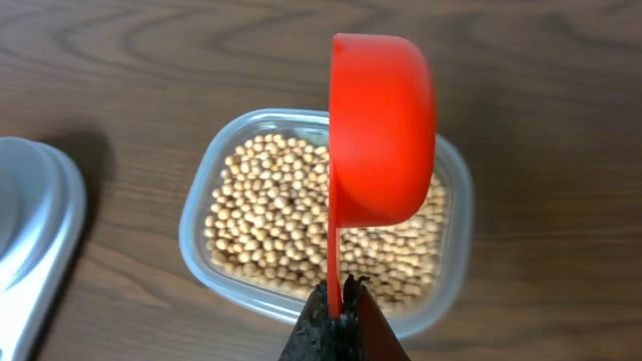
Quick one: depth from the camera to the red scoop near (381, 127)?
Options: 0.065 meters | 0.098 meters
0.098 meters
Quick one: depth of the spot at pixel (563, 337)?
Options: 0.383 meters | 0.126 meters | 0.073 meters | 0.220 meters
0.220 meters
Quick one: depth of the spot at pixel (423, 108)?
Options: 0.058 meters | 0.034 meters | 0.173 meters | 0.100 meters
0.100 meters
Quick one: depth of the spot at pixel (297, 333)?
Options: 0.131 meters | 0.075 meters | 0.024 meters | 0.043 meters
0.075 meters
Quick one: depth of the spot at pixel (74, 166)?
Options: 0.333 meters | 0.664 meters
0.333 meters
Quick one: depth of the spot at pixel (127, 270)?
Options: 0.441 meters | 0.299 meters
0.299 meters
